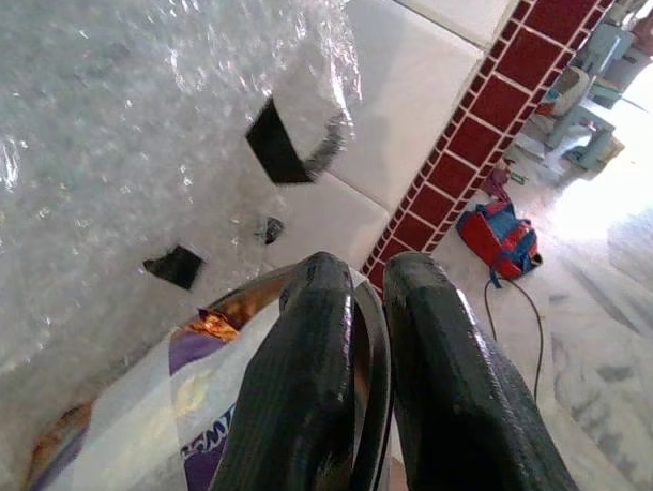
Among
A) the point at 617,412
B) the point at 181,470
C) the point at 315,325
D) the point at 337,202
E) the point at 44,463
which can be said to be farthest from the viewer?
the point at 617,412

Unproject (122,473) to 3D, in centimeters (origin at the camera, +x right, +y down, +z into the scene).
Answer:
(-6.0, 6.7, 12.8)

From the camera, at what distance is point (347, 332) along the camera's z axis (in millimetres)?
68

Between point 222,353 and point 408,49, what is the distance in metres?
0.44

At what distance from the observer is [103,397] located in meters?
0.16

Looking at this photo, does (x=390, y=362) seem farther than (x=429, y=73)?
No

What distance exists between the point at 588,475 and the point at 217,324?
1.11 meters

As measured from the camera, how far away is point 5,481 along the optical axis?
15.7 centimetres

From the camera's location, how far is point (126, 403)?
0.487 ft

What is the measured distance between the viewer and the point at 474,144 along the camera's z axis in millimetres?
494

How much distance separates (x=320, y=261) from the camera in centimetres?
9.3

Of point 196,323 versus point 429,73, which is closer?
point 196,323

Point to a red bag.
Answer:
[502, 235]

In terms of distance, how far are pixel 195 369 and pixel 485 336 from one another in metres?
0.11

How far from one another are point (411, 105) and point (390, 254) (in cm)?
21.0

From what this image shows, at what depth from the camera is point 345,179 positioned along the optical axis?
0.60 metres

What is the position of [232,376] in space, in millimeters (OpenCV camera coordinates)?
(-29, 41, 136)

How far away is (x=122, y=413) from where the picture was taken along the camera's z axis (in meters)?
0.15
